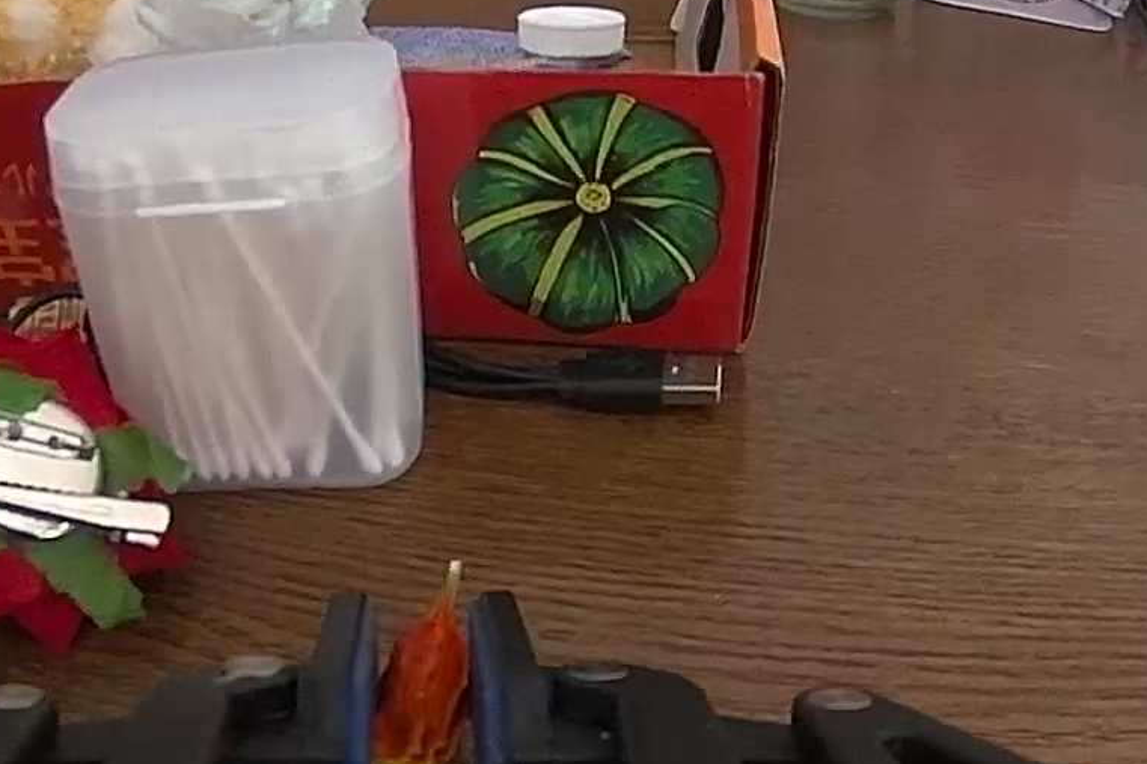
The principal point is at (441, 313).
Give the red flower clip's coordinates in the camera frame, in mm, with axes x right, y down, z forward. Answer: -72, 24, 193
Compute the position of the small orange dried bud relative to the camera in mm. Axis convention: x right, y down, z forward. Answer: 0, 39, 128
